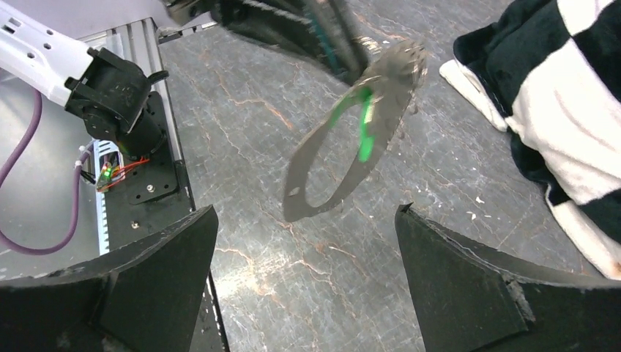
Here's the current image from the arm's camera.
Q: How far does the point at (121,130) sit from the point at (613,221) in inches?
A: about 22.4 inches
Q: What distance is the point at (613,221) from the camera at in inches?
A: about 13.4 inches
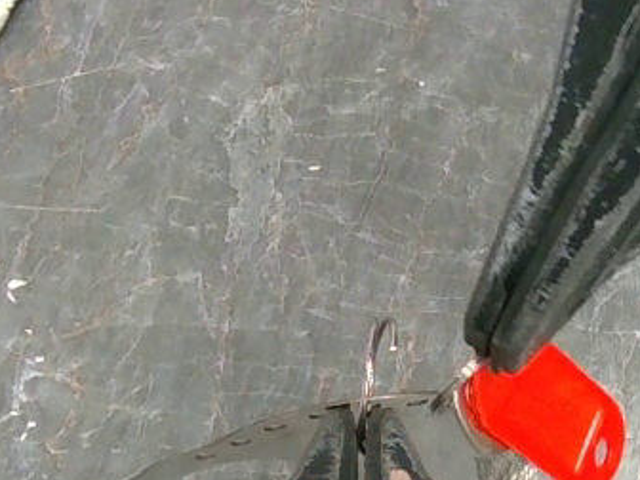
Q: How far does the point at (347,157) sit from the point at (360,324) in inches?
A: about 3.7 inches
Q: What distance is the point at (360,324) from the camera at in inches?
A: about 15.5 inches
